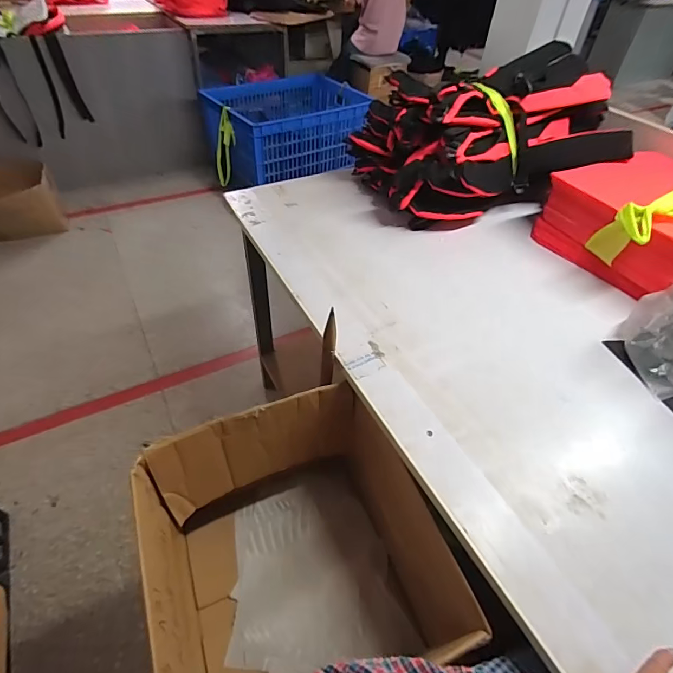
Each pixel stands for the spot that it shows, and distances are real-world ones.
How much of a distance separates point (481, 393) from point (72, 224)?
230.7cm

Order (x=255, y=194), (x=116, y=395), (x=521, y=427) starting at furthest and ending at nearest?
(x=116, y=395) > (x=255, y=194) > (x=521, y=427)

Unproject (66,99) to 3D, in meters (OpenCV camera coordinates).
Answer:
(-1.470, -1.293, 2.270)

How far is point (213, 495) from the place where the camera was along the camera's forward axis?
687 mm

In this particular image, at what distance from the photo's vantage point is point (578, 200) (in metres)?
0.88

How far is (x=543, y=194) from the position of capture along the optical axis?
975 millimetres

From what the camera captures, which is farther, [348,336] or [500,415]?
[348,336]

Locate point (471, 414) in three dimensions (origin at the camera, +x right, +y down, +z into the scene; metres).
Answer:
(0.199, 0.115, 0.612)

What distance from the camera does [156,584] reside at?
19.63 inches

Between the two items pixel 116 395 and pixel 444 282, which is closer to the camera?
pixel 444 282

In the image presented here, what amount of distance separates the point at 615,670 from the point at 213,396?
1.30 metres

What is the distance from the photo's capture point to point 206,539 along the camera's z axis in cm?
74.8

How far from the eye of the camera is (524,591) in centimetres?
44.9

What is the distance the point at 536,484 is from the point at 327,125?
2.25 metres

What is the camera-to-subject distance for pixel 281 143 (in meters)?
2.23

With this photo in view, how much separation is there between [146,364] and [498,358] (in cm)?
132.9

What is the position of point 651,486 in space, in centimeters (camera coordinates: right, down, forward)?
(42.4, 20.2, 56.0)

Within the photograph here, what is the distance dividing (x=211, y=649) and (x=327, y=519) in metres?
0.26

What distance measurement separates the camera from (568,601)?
0.45 m

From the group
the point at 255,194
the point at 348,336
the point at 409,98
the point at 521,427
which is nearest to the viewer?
the point at 521,427

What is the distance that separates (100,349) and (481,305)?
1.43 meters

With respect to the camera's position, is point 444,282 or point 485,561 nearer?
point 485,561

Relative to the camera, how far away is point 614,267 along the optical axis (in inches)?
32.51
